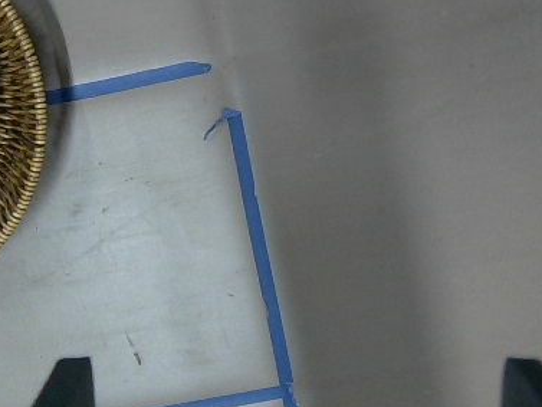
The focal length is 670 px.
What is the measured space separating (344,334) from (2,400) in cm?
24.7

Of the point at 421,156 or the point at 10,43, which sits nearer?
the point at 10,43

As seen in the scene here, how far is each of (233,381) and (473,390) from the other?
168 millimetres

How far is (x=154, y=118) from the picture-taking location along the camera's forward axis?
1.430ft

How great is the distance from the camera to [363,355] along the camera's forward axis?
47.7 cm

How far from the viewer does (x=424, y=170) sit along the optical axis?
45.2cm

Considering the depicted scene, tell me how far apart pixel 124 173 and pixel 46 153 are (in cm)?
5.4

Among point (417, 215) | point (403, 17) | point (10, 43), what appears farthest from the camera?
point (417, 215)

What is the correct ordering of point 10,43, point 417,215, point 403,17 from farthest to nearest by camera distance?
point 417,215 → point 403,17 → point 10,43

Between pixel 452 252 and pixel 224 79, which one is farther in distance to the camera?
pixel 452 252

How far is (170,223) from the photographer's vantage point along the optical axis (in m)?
0.451

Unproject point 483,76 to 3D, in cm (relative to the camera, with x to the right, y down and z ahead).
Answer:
(13.9, -8.3, 44.1)

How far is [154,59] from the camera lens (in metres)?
0.428

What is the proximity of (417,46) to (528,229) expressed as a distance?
145 mm

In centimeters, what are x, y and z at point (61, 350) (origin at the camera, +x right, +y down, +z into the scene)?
(-14.7, 10.3, 46.6)

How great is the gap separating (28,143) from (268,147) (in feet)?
0.508

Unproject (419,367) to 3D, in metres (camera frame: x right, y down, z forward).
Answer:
(0.103, 0.114, 0.481)

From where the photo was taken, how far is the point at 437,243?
1.518ft

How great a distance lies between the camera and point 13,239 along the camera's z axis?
44.8 centimetres

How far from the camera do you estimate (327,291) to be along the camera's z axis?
466 mm

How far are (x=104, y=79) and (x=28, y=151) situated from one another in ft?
0.222

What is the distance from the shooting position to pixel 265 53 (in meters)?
0.431

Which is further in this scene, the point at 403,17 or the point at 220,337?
the point at 220,337
